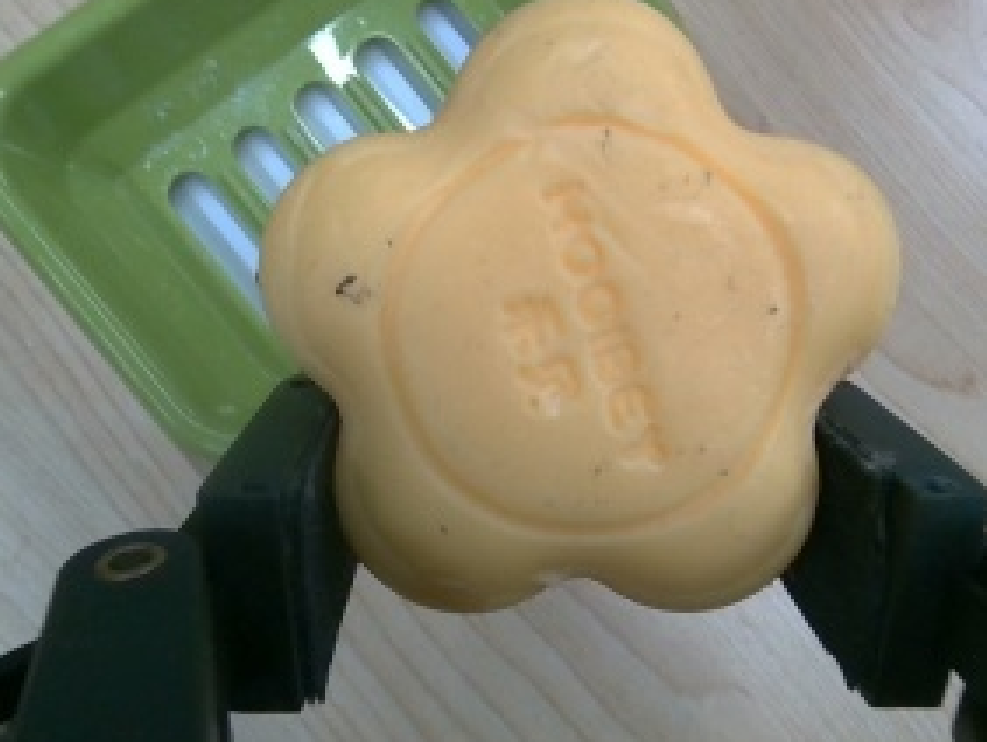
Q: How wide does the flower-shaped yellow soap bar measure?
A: approximately 5.8 centimeters
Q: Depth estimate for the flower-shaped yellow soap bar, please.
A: approximately 6.6 centimeters
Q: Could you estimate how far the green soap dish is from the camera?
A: approximately 15.8 centimeters
